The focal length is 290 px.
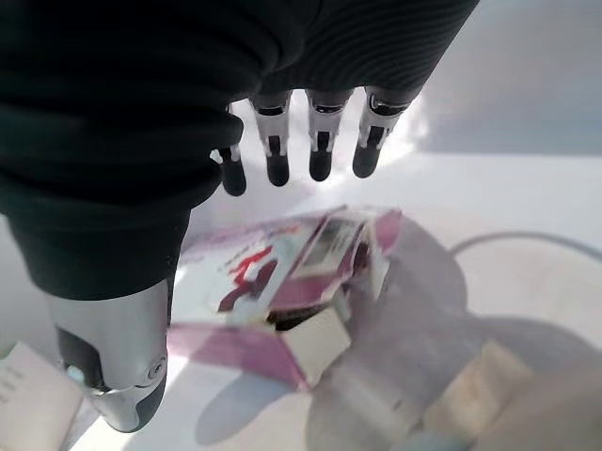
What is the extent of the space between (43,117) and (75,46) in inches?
0.43

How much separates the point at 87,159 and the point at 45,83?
0.036 feet

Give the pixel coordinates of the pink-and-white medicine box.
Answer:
(283, 272)

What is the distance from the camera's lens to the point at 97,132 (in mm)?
43

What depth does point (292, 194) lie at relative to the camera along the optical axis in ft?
0.75

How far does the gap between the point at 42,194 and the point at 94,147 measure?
0.037 ft

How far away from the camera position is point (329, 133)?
119 mm

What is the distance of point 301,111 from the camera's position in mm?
223

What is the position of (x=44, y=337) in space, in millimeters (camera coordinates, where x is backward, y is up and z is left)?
(-169, -64, 148)

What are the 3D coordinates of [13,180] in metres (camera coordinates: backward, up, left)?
(-0.044, 0.007, 0.044)

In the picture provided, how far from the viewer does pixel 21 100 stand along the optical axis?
0.130 feet

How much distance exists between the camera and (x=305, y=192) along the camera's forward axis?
0.23 metres

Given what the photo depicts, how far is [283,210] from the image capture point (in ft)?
0.75

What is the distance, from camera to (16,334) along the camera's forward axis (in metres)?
0.17
